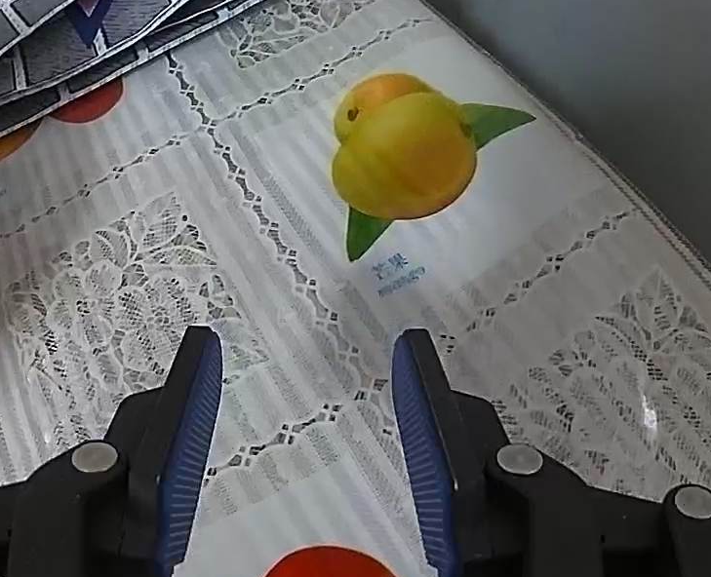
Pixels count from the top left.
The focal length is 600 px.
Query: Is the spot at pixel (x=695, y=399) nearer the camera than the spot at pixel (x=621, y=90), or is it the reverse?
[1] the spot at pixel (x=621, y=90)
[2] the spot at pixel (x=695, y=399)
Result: 2
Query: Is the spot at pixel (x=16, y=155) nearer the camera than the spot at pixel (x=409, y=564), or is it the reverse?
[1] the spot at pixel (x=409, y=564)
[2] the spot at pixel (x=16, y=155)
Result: 1
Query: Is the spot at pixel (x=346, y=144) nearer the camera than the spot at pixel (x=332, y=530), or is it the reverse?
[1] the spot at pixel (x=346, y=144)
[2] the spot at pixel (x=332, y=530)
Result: 2
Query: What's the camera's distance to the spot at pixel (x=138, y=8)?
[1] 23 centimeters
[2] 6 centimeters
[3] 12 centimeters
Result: 1
